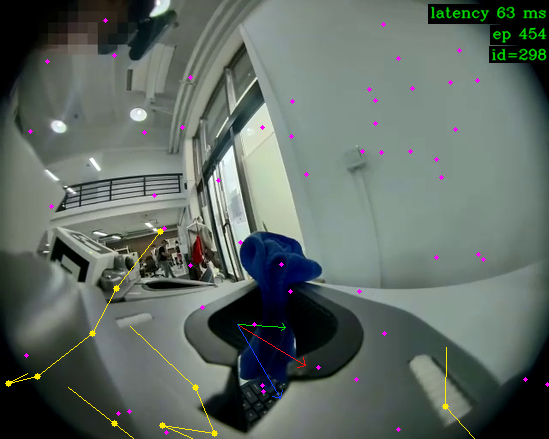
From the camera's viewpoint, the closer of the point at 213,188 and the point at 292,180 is the point at 292,180.
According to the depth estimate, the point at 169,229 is 3.97m from the camera.
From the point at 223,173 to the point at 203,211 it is 1.82m.
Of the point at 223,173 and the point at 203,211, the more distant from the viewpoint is the point at 203,211.
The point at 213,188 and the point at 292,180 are 2.51m apart.
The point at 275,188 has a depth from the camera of 1.35m.
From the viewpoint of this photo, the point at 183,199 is 4.07m away.
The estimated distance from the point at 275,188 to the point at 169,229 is 4.80m.
